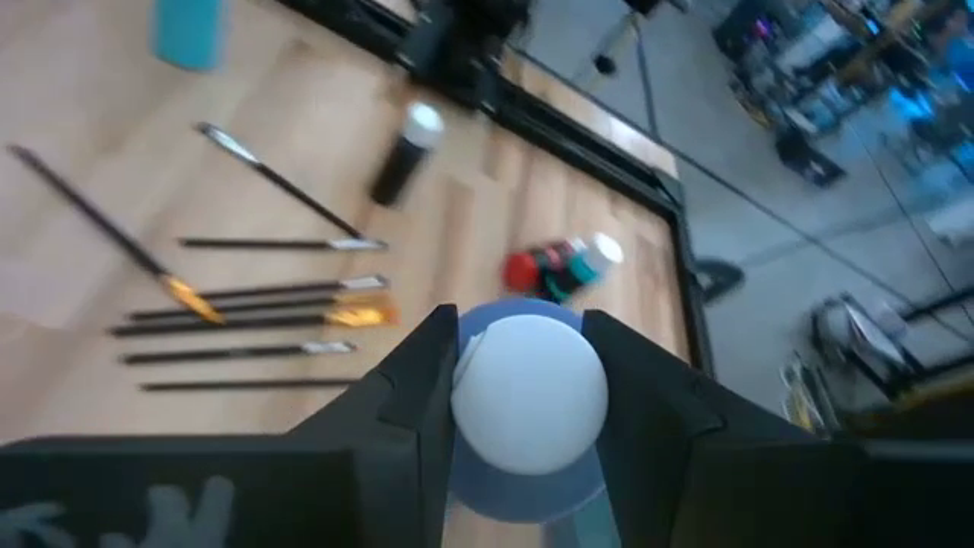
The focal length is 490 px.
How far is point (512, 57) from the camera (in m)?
0.703
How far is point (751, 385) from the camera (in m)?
2.067
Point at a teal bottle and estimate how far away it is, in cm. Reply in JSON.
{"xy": [201, 37], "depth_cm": 39.9}
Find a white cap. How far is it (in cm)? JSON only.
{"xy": [423, 122], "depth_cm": 38.5}
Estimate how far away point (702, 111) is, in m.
3.468
